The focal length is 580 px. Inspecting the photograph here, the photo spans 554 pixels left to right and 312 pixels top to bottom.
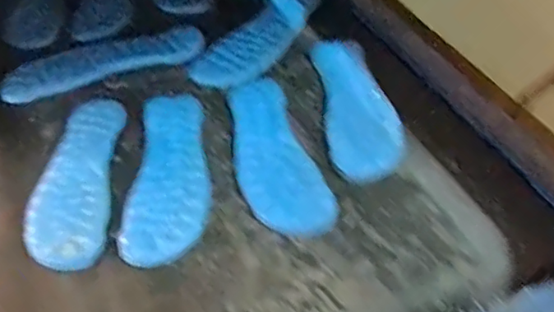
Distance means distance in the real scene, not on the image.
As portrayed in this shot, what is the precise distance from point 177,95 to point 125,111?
65mm

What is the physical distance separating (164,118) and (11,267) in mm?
231

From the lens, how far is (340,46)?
749 mm

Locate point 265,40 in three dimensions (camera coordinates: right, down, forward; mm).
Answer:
(-15, -153, 773)

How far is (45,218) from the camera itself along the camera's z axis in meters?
0.567

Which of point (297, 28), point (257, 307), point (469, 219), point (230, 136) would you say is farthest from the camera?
point (297, 28)

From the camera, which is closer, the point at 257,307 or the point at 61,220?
the point at 257,307

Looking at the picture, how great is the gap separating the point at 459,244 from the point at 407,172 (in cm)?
9.4

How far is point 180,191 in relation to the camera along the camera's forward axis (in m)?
0.582

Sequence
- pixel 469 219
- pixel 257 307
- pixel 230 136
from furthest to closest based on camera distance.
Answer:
pixel 230 136
pixel 469 219
pixel 257 307

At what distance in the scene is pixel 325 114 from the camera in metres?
0.658

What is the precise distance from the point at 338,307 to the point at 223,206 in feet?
0.505

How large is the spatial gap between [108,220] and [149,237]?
5.3 centimetres

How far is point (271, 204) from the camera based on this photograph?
1.854 feet

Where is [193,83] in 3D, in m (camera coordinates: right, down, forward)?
(-0.104, -0.090, 0.723)

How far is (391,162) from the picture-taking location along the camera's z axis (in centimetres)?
59.9

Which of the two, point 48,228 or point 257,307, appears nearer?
point 257,307

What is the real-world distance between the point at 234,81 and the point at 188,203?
21.1 centimetres

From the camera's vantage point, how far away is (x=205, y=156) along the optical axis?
622 millimetres

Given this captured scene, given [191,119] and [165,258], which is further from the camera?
[191,119]

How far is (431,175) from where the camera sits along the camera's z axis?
23.02 inches

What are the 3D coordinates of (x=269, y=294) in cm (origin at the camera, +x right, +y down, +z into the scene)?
(-0.7, 11.8, 49.8)

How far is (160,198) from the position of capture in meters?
0.574
